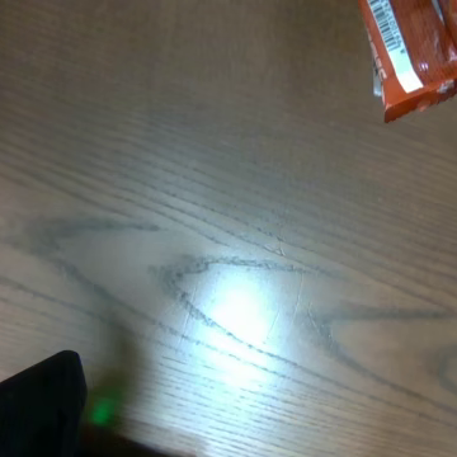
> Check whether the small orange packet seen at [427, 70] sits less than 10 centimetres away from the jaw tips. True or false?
false
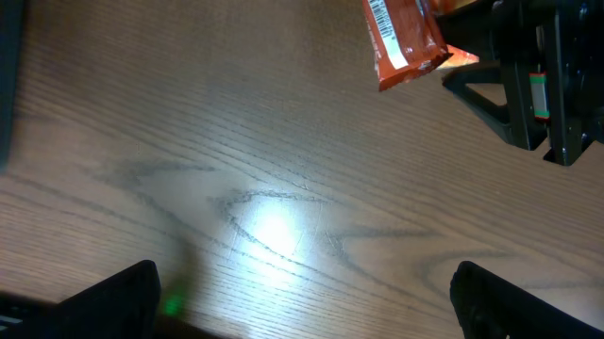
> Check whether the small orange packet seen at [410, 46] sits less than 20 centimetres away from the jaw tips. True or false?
true
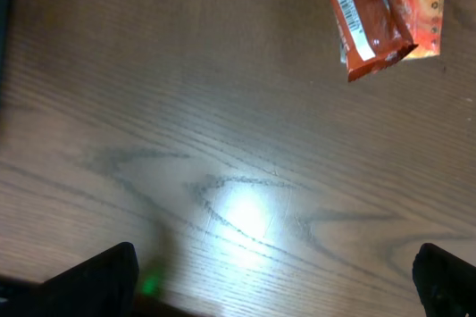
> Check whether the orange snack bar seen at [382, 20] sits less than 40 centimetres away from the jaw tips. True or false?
true
